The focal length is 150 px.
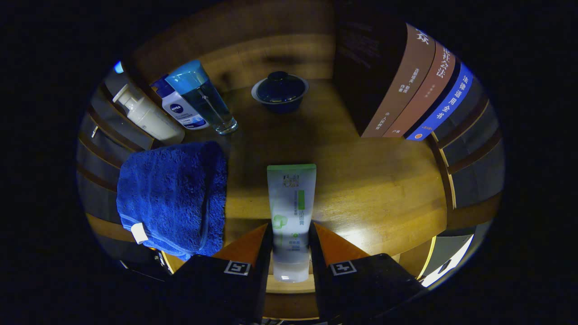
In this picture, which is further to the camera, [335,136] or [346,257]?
[335,136]

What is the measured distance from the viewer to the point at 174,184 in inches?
4.38

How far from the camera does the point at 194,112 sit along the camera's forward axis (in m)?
0.161

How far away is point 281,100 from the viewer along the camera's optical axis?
157 millimetres

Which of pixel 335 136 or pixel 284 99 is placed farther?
pixel 335 136

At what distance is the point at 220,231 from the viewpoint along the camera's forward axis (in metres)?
0.142

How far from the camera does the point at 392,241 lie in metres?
0.128

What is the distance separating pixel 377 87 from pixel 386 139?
97mm

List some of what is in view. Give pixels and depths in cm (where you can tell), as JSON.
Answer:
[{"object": "facial cleanser tube", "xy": [291, 212], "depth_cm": 13.1}, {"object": "wooden countertop", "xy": [384, 189], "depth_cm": 15.3}, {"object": "blue tint", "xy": [203, 97], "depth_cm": 11.9}, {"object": "folded blue towel", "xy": [174, 196], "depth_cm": 10.7}, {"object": "cream pump bottle", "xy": [146, 115]}, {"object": "dark lidded bowl", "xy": [280, 92], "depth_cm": 15.5}]

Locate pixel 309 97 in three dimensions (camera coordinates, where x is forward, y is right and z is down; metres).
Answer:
(0.211, 0.026, -0.130)

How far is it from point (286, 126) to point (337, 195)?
0.400 ft

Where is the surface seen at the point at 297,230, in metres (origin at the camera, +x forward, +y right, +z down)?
(0.125, 0.005, 0.065)

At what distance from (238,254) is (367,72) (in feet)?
0.722

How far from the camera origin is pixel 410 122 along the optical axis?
0.131 m

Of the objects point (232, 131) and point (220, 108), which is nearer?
point (220, 108)

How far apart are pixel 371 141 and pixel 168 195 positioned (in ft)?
0.828

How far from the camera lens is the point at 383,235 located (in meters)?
0.134

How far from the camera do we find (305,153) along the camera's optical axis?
178 mm
